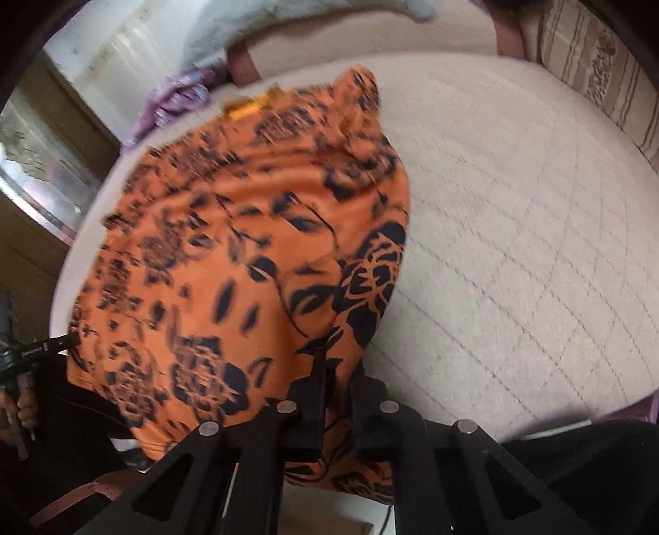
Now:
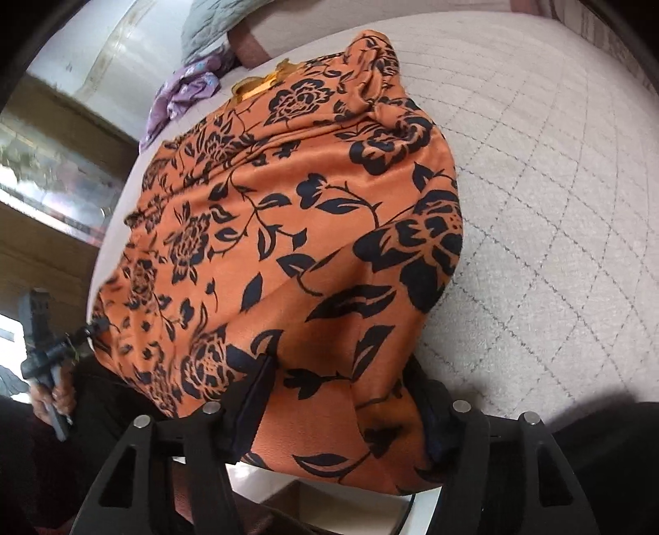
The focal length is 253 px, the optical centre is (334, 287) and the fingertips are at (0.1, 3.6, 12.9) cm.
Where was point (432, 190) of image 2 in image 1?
[387, 221]
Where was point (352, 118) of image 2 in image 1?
[329, 149]
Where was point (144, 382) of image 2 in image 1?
[109, 382]
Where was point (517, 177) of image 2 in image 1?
[471, 209]
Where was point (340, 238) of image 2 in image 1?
[303, 253]
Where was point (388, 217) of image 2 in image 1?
[346, 239]
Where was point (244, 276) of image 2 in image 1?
[215, 280]
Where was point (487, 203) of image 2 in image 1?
[442, 231]
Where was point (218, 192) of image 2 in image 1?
[198, 203]
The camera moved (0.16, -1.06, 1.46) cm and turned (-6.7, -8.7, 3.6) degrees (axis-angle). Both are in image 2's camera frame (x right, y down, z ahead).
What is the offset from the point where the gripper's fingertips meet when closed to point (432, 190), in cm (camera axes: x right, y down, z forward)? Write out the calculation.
Match in image 1: (387, 221)
Lens distortion: too large to triangulate
Depth by eye ≈ 12.4 cm
Right of the camera ≈ 5.3 cm
Down from the camera ≈ -5.3 cm
From the fingertips = (right, down, depth) - fingertips = (5.3, -5.3, 12.4) - (0.1, 3.6, 12.9) = (5.2, -8.9, -0.5) cm
Between the fingers? no
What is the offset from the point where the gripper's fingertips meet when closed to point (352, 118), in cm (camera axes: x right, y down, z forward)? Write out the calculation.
Match in image 1: (329, 149)
Lens distortion: too large to triangulate
Depth by eye ≈ 17.2 cm
Right of the camera ≈ 1.4 cm
Down from the camera ≈ -13.8 cm
From the fingertips = (right, down, depth) - fingertips = (1.4, -13.8, 17.2) - (0.1, 3.6, 12.9) = (1.3, -17.4, 4.3) cm
Between the fingers? no
